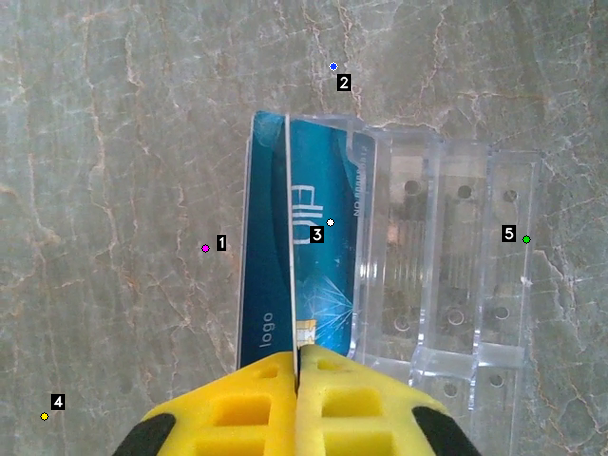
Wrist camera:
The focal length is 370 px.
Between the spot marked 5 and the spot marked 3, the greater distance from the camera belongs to the spot marked 5.
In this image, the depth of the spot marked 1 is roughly 25 centimetres.
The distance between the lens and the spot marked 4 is 30 centimetres.
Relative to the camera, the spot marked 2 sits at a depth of 22 centimetres.
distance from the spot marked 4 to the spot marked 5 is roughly 37 centimetres
